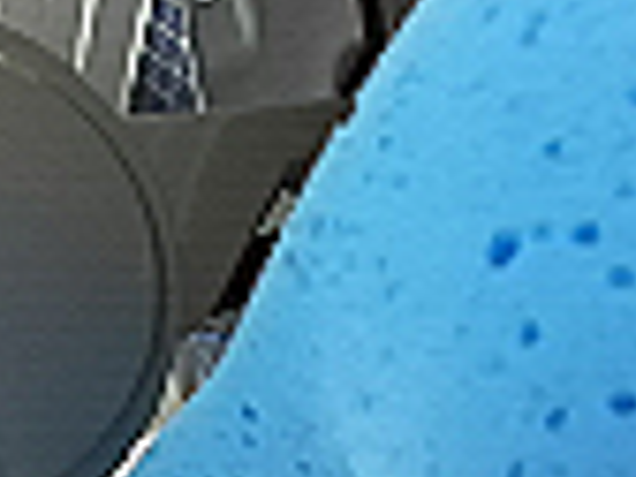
1. Hey, which is nearer the camera, the surface at <41, 306> or the surface at <170, 132>?
The surface at <41, 306>
2. Hey, which is nearer the camera, the surface at <11, 147> or the surface at <140, 177>?
The surface at <11, 147>
3. Hey, which is nearer the camera, the surface at <34, 306> or the surface at <140, 71>?
The surface at <34, 306>
4. Give me the range from the camera to the surface at <162, 56>.
116.1 centimeters
